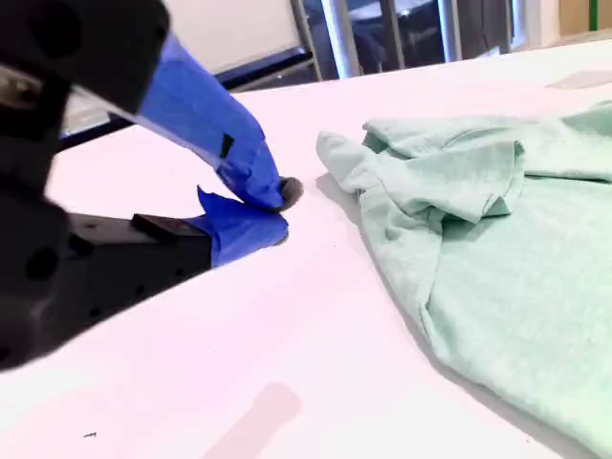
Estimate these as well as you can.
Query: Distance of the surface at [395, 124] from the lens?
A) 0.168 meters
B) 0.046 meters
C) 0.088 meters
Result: A)
